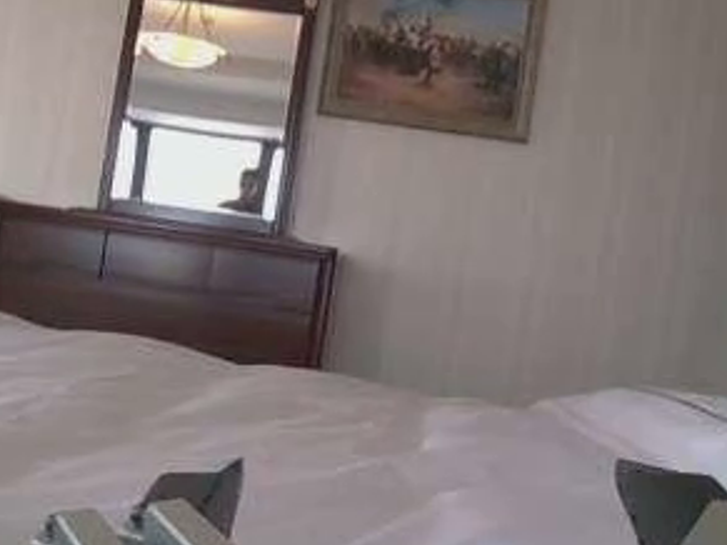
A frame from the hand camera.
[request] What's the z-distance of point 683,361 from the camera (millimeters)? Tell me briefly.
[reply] The distance from the camera to point 683,361 is 3685 mm.
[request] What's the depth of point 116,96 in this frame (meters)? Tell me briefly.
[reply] Point 116,96 appears at a camera distance of 3.685 m.
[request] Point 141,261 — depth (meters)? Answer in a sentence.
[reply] Relative to the camera, point 141,261 sits at a depth of 3.243 m.
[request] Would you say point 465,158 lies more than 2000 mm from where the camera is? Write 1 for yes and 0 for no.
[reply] 1
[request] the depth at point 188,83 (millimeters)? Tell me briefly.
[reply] From the lens, point 188,83 is about 3709 mm away.
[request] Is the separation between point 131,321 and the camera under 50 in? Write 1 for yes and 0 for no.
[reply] 0
